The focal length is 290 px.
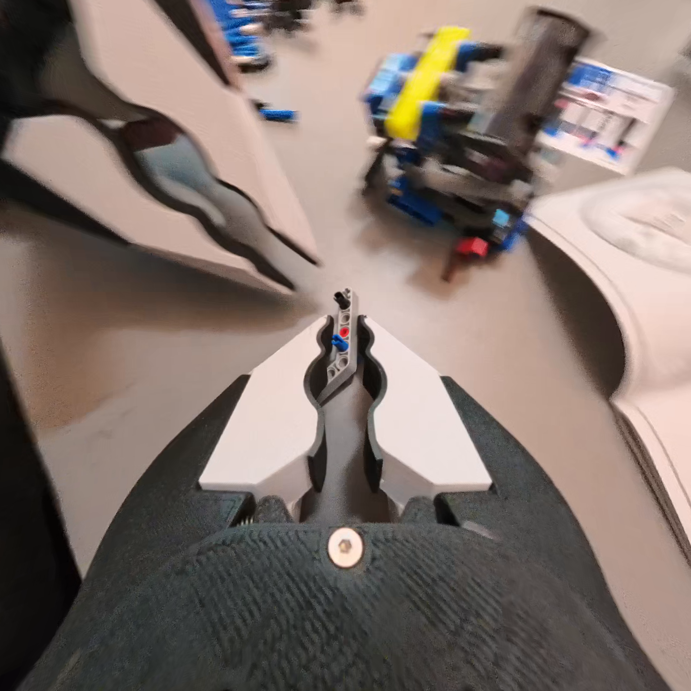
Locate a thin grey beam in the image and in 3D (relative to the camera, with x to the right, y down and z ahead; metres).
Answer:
(342, 355), at (-0.001, 0.005, 0.139)

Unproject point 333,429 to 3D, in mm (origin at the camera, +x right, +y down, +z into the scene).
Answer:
(-6, 41, 142)

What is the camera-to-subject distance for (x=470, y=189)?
12.7 cm

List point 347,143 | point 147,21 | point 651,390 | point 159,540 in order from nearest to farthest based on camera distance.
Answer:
point 159,540, point 147,21, point 651,390, point 347,143

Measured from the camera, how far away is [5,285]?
0.566ft

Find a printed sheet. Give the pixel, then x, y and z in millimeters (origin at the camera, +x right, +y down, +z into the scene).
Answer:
[605, 116], at (168, -148, 187)

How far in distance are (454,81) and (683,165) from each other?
171mm

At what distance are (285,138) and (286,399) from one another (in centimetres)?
19.2

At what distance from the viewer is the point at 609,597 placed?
4.8 centimetres

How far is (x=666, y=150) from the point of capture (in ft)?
0.584

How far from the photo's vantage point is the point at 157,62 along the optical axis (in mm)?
88

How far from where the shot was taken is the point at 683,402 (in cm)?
13.2

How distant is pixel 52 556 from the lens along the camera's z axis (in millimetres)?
126

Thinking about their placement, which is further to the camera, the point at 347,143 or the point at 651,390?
the point at 347,143

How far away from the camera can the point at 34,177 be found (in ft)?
0.323

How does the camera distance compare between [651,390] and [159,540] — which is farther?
[651,390]

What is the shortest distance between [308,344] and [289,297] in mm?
63

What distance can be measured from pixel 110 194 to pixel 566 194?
0.755 feet

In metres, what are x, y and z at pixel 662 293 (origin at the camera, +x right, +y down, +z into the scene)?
(0.138, -0.023, 0.127)
